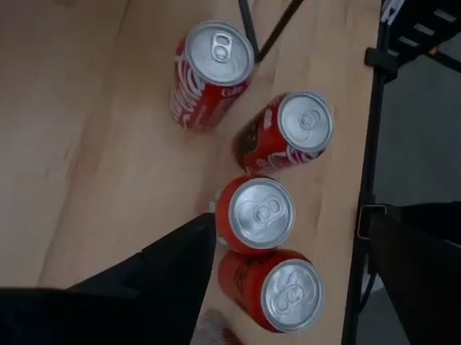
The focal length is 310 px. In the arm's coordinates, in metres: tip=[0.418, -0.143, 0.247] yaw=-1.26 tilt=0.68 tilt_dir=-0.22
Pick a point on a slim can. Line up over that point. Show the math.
Slim can: pixel (253, 207)
Spot straight below the gripper: (190, 241)
Error right in the picture: about 0.028 m
Error up in the picture: about 0.024 m
Picture right, in the arm's axes = (cos(yaw), sin(yaw)) = (cos(-1.26), sin(-1.26)) = (0.306, -0.952)
Picture up, in the arm's axes = (-sin(yaw), cos(yaw)) = (0.952, 0.306)
Move = error right * picture right + error up * picture up = 0.028 * (0.306, -0.952) + 0.024 * (0.952, 0.306) = (0.031, -0.019) m
New position = tip + move = (0.418, -0.143) + (0.031, -0.019) = (0.449, -0.162) m
Distance to move = sqrt(0.031^2 + (-0.019)^2) = 0.036 m
Lined up before the move (within 0.02 m)? 0.036 >= 0.02, so no
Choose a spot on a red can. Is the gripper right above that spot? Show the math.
Red can: pixel (282, 139)
Spot straight below the gripper: (190, 241)
Error right in the picture: about 0.052 m
Error up in the picture: about 0.080 m
Picture right, in the arm's axes = (cos(yaw), sin(yaw)) = (cos(-1.26), sin(-1.26)) = (0.306, -0.952)
Picture up, in the arm's axes = (-sin(yaw), cos(yaw)) = (0.952, 0.306)
Move = error right * picture right + error up * picture up = 0.052 * (0.306, -0.952) + 0.080 * (0.952, 0.306) = (0.092, -0.025) m
New position = tip + move = (0.418, -0.143) + (0.092, -0.025) = (0.510, -0.168) m
Distance to move = sqrt(0.092^2 + (-0.025)^2) = 0.095 m
Lined up (within 0.02 m)? 0.095 >= 0.02, so no
